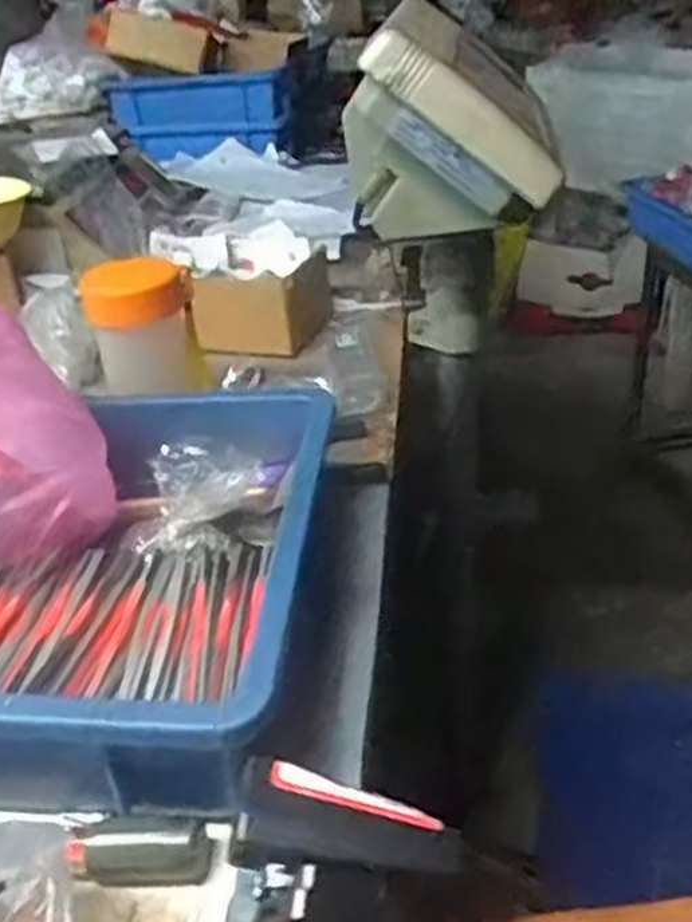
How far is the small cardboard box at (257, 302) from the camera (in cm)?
90.0
